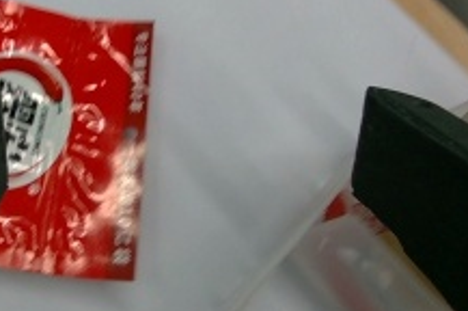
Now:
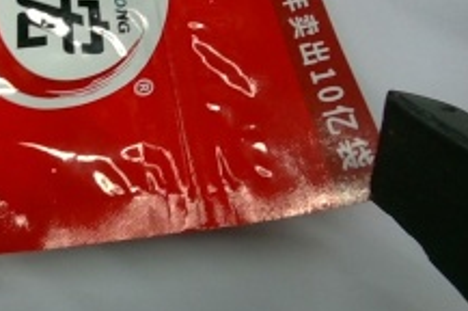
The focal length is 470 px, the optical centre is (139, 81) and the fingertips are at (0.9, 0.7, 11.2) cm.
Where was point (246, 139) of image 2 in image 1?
[75, 232]
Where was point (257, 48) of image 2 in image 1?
[100, 185]
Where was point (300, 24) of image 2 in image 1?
[127, 179]
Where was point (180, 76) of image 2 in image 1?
[55, 188]
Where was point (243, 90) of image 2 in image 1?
[83, 205]
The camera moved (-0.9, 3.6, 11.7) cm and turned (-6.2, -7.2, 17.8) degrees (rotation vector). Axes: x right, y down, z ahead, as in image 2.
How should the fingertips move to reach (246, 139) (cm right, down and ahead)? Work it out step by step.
Same point in image 1: (75, 232)
Lens distortion: small
Without the rotation = (75, 232) rotated by (6.2, 7.2, -17.8) degrees = (174, 181)
Parallax in x = 174 - 246 = -72 px
Pixels from centre = 174 - 139 = 35 px
Depth = (focal length · move right - pixels from centre · move ahead) / parallax = (470 · (-0.9) - 35 · 11.7) / (-72) = (-423 - 409.5) / (-72) = -832.5 / (-72) = 11.6 cm
Right of the camera = (x - centre x) · depth / focal length = (246 - 139) · 11.6 / 470 = 2.6 cm
Down from the camera = (y - centre y) · depth / focal length = (139 - 81) · 11.6 / 470 = 1.4 cm
From the fingertips = (right, down, depth) - fingertips = (2.6, 1.4, 11.6) - (0.9, 0.7, 11.2) = (1.7, 0.7, 0.4) cm
Would the fingertips close on that exact spot? yes
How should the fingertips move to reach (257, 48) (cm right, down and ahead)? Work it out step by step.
Same point in image 1: (100, 185)
Lens distortion: small
Without the rotation = (100, 185) rotated by (6.2, 7.2, -17.8) degrees = (184, 131)
Parallax in y = 131 - 48 = 83 px
Pixels from centre = 131 - 81 = 50 px
Depth = (focal length · move down - pixels from centre · move ahead) / parallax = (470 · 3.6 - 50 · 11.7) / 83 = (1692 - 585) / 83 = 1107 / 83 = 13.3 cm
Right of the camera = (x - centre x) · depth / focal length = (257 - 139) · 13.3 / 470 = 3.3 cm
Down from the camera = (y - centre y) · depth / focal length = (48 - 81) · 13.3 / 470 = -0.9 cm
From the fingertips = (right, down, depth) - fingertips = (3.3, -0.9, 13.3) - (0.9, 0.7, 11.2) = (2.4, -1.6, 2.1) cm
Would the fingertips close on that exact spot? no
